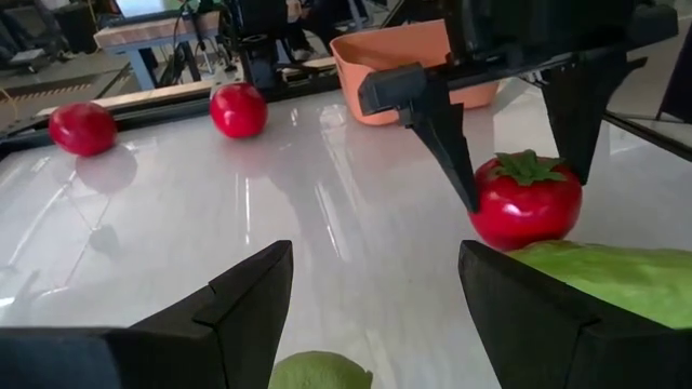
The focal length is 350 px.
Question: what is distance of the spot at pixel x=63, y=25 to the camera
(Unit: centimeters) Use a full sentence.
Answer: From where the picture was taken, the spot at pixel x=63, y=25 is about 410.8 centimetres away.

Question: Between the spot at pixel x=470, y=53 and the spot at pixel x=310, y=291, which is further from where the shot was taken? Use a full sentence.
Answer: Comparing the spot at pixel x=470, y=53 and the spot at pixel x=310, y=291, the more distant object is the spot at pixel x=310, y=291.

Question: camera to the spot at pixel x=233, y=84 distance pls
(Unit: centimeters) Tell me briefly.
Answer: The depth of the spot at pixel x=233, y=84 is 42.0 centimetres.

Question: Assess if the spot at pixel x=388, y=351 is at a larger distance from the camera than the spot at pixel x=530, y=366. Return a boolean.
Answer: true

Question: Less than 20 centimetres from the camera: is that where the spot at pixel x=274, y=185 is? Return a boolean.
Answer: false

Question: Say how far the spot at pixel x=274, y=185 is from the spot at pixel x=310, y=291. (Unit: centimeters) Use a full sentence.
Answer: Measured point to point, the spot at pixel x=274, y=185 and the spot at pixel x=310, y=291 are 14.0 centimetres apart.

